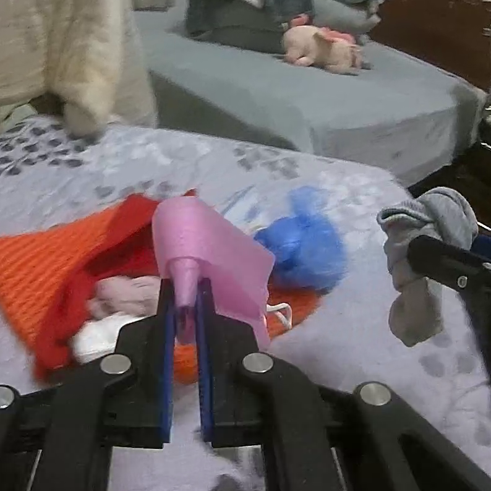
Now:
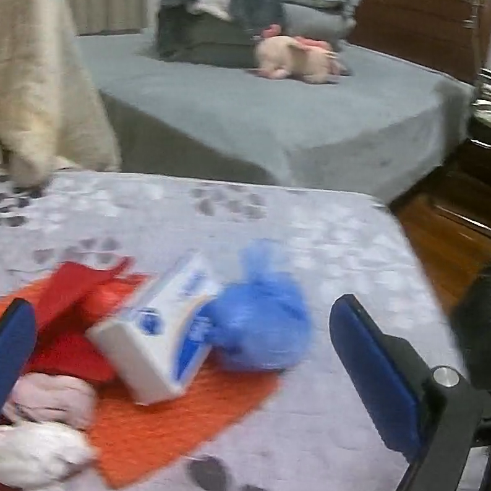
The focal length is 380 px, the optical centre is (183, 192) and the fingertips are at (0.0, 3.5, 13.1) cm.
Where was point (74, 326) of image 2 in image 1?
[145, 244]
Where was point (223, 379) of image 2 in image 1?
[274, 294]
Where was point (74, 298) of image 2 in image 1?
[145, 220]
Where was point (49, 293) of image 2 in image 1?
[122, 215]
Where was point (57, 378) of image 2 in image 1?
[143, 277]
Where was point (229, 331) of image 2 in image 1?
[282, 250]
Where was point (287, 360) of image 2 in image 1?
[328, 283]
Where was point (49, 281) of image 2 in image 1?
[120, 207]
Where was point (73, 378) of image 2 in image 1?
[155, 278]
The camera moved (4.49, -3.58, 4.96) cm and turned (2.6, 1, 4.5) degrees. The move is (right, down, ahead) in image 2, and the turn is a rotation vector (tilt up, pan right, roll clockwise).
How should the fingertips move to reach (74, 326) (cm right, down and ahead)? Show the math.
Match in image 1: (145, 244)
Lens distortion: too large to triangulate
Estimated depth ≈ 23.5 cm
Right of the camera ≈ -7.3 cm
Down from the camera ≈ 9.0 cm
From the fingertips = (right, down, depth) − fingertips = (-7.3, 9.0, 23.5) − (0.0, 3.5, 13.1) = (-7.3, 5.5, 10.4) cm
Between the fingers? no
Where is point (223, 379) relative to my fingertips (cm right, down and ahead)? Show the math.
Match in image 1: (274, 294)
Lens distortion: too large to triangulate
Estimated depth ≈ 22.3 cm
Right of the camera ≈ 2.6 cm
Down from the camera ≈ 12.1 cm
From the fingertips = (right, down, depth) − fingertips = (2.6, 12.1, 22.3) − (0.0, 3.5, 13.1) = (2.6, 8.6, 9.2) cm
Between the fingers? no
